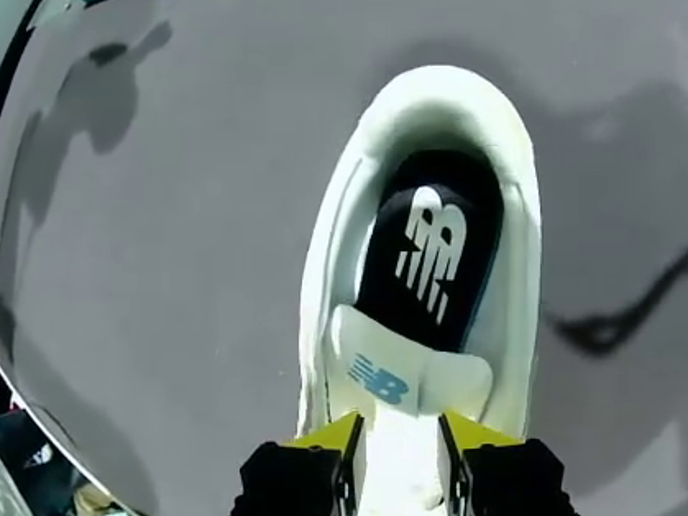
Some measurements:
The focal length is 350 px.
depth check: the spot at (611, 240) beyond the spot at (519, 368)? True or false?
true
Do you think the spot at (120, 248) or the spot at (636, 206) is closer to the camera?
the spot at (636, 206)
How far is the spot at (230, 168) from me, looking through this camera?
22.6 cm
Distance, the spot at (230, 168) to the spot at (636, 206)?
26.7 cm
